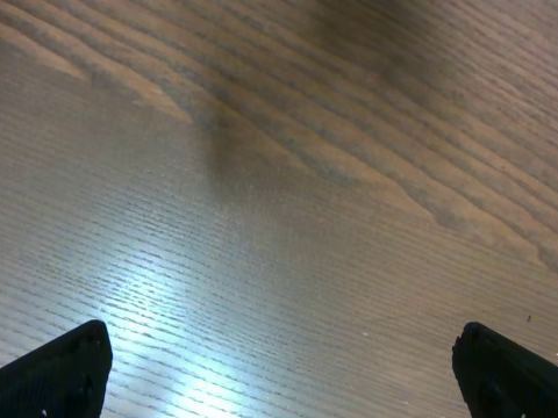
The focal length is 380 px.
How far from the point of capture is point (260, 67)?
0.219 m

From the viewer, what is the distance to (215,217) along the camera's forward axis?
8.83 inches

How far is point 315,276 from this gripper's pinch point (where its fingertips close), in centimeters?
14.2

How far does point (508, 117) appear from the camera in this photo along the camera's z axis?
240 mm

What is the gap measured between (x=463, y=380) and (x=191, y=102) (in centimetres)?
18.7

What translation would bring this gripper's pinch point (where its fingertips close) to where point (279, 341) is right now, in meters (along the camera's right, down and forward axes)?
(0.001, 0.050, 0.142)

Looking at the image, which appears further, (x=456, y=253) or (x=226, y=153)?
(x=456, y=253)

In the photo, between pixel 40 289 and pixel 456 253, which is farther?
pixel 456 253

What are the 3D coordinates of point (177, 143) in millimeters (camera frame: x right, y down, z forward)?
(-58, -38, 217)

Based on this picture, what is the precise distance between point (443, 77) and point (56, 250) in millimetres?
253

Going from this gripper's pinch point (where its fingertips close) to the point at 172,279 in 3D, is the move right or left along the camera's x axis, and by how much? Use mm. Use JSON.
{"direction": "left", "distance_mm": 63}

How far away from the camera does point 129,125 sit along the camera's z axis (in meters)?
0.213

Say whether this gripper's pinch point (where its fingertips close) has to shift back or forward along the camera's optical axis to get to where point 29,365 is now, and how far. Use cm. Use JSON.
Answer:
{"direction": "back", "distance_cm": 2.5}

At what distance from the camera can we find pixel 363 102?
8.98 inches

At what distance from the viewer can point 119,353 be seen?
0.225 metres

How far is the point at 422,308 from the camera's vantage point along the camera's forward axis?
0.809 ft

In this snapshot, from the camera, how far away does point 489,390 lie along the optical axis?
8.2cm

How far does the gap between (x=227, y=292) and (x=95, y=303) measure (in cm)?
7.7

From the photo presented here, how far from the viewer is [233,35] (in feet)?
0.706

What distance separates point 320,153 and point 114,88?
12.3cm

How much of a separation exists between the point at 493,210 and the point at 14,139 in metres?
0.292

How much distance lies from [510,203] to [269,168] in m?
0.162

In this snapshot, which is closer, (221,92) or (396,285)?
(221,92)

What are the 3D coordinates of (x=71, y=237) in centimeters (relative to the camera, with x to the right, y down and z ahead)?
(-11.9, 1.6, 21.5)

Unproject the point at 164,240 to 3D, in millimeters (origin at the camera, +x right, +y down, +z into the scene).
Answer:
(-67, 19, 222)
